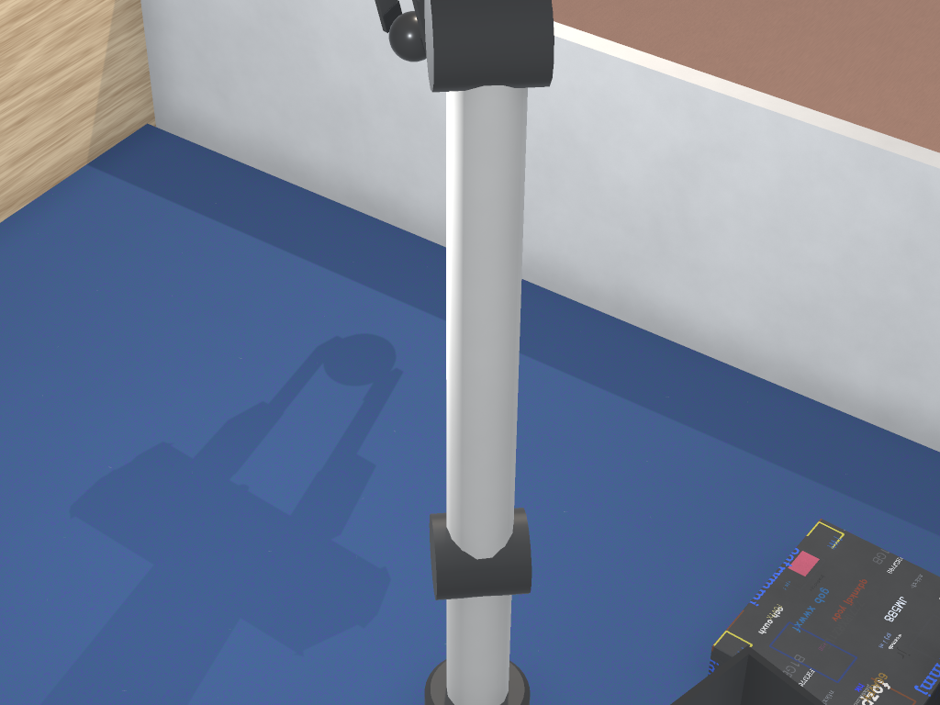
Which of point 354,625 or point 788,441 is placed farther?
point 788,441

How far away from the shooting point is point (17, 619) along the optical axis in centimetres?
137.7

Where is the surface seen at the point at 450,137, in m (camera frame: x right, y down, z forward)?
(-0.011, -0.115, 0.979)

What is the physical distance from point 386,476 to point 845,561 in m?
0.378

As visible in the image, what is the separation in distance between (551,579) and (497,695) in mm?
165

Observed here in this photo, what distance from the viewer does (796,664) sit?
129.4 cm

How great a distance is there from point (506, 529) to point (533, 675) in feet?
0.715

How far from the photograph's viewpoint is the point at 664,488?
1490mm

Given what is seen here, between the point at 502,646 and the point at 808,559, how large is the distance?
27.2 centimetres

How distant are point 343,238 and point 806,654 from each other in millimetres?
659

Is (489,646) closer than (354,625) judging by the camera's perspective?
Yes

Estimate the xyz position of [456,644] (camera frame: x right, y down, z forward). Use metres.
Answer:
(-0.009, 0.197, 1.232)

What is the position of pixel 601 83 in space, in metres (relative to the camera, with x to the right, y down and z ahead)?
(0.112, -0.227, 1.546)

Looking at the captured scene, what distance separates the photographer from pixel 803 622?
1324mm

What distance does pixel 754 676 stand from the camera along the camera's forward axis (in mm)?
1207

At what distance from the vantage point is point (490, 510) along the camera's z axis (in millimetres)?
1143

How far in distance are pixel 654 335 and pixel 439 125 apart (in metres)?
0.279

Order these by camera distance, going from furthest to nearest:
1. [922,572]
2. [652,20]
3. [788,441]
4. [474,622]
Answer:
[652,20] → [788,441] → [922,572] → [474,622]

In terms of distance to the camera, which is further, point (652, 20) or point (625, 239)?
point (652, 20)

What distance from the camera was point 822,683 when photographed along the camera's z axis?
4.204 ft

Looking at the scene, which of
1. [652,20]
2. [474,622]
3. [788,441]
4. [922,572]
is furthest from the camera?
[652,20]

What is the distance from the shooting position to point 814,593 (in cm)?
134.6

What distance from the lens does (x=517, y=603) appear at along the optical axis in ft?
4.572
